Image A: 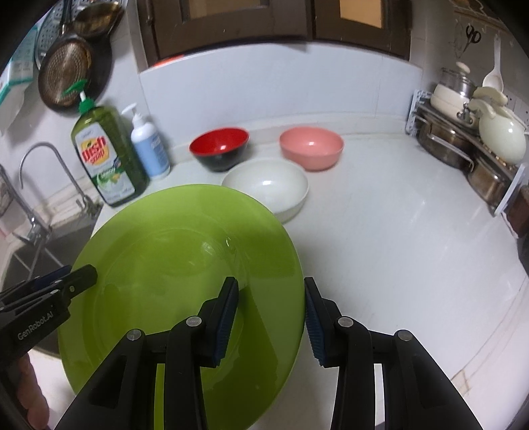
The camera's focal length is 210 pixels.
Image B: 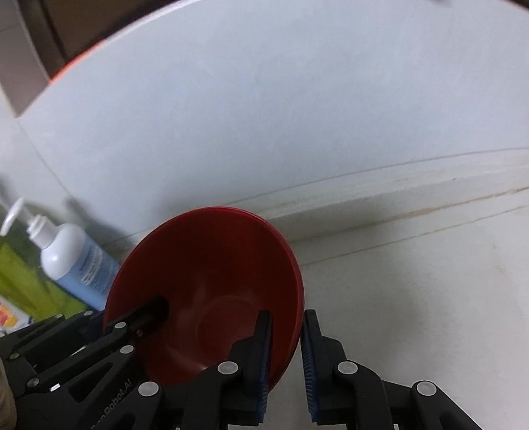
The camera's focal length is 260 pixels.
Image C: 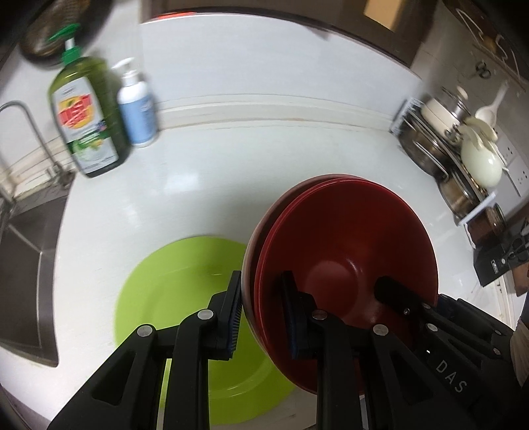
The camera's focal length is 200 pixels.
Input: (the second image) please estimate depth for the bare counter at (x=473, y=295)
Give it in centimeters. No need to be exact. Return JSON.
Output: {"result_cm": 17}
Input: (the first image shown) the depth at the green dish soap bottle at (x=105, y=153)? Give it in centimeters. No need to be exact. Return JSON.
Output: {"result_cm": 28}
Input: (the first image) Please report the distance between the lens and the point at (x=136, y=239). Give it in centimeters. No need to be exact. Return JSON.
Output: {"result_cm": 16}
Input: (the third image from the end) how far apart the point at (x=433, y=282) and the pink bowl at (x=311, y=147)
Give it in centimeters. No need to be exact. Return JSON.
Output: {"result_cm": 33}
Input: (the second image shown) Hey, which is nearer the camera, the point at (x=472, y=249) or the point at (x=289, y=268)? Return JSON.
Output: {"result": "point at (x=289, y=268)"}
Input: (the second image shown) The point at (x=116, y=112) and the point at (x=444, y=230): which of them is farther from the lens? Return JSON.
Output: {"result": "point at (x=444, y=230)"}
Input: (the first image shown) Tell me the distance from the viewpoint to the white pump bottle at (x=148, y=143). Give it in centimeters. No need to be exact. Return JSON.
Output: {"result_cm": 34}
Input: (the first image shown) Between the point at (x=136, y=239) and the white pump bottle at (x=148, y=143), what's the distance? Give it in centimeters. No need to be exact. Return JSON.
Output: {"result_cm": 26}
